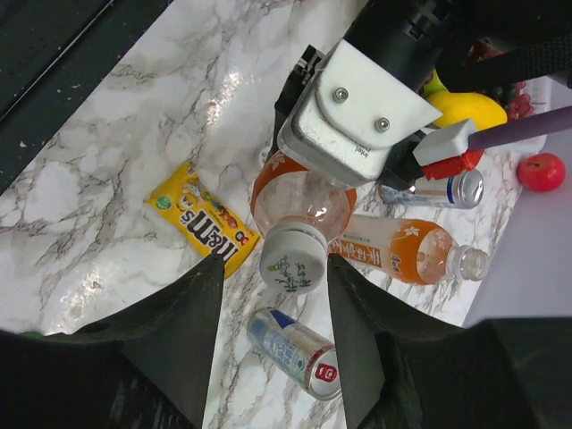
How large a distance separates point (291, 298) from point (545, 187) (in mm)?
587

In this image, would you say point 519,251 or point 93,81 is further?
point 519,251

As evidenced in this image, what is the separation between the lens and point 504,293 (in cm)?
66.4

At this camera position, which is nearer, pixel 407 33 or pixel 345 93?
pixel 345 93

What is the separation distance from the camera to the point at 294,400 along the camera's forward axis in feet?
1.571

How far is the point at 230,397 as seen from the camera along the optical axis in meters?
0.427

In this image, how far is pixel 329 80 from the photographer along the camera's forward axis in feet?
0.428

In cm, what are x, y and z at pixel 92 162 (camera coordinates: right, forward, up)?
(-18.6, 33.1, 5.2)

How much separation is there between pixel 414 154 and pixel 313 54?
13.4 centimetres

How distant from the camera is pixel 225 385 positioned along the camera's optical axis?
423mm

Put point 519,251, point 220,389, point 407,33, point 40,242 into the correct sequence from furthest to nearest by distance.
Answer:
point 519,251 → point 220,389 → point 40,242 → point 407,33

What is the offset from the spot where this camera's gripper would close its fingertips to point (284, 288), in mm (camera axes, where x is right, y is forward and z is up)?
(4, 10, -13)

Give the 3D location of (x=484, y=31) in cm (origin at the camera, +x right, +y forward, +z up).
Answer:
(9.4, 16.6, 8.8)

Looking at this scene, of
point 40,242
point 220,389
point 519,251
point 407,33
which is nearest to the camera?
point 407,33

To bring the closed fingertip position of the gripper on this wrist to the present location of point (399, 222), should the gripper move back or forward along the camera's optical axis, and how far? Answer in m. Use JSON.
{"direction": "forward", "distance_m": 0.200}

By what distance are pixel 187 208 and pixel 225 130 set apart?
10.3cm

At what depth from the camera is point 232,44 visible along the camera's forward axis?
394 millimetres

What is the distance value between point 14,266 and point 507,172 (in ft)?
2.683

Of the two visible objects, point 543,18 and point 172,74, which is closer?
point 543,18

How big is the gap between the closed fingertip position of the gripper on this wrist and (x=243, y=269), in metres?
0.282

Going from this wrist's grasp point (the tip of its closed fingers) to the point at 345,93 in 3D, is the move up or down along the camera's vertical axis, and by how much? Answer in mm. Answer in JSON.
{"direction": "up", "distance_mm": 65}

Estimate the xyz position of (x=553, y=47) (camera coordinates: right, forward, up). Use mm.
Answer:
(101, 132, 64)

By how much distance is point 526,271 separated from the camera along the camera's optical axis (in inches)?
25.86

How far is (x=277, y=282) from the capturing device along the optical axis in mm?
159

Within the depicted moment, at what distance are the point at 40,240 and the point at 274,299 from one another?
0.261 meters

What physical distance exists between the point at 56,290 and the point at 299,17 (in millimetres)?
409

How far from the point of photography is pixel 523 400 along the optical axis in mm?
30
